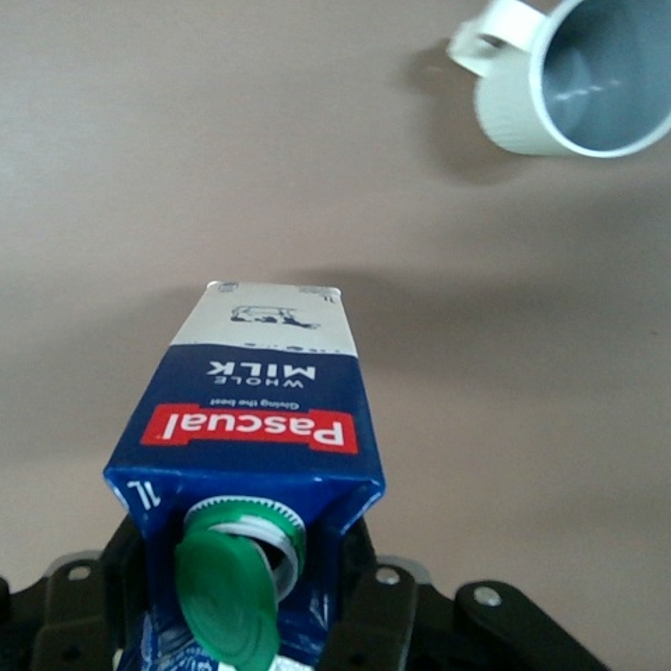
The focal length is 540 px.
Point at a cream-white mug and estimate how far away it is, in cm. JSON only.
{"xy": [594, 77], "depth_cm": 34.3}
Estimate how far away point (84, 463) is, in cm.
44.7
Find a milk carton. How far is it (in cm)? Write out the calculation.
Position in the image: (243, 469)
Edges: (121, 501), (377, 450)
Apparent span = sqrt((377 - 121)^2 + (501 - 450)^2) = 261 px
Physical span: about 6.6 cm
Depth = focal length * physical span / apparent span = 540 * 6.6 / 261 = 13.7 cm
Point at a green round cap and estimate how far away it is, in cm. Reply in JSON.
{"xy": [225, 583], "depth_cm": 12.2}
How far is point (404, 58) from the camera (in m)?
0.352
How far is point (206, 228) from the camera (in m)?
0.387
